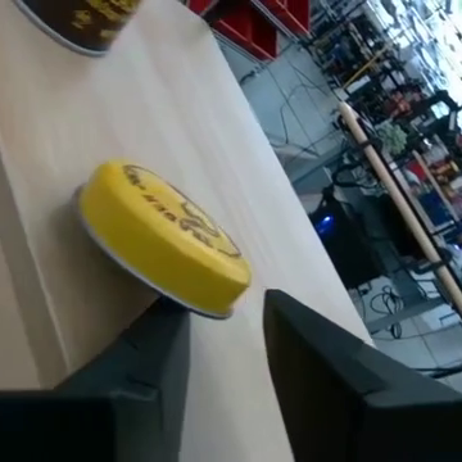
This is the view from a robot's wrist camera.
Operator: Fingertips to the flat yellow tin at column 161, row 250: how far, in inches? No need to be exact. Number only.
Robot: 1
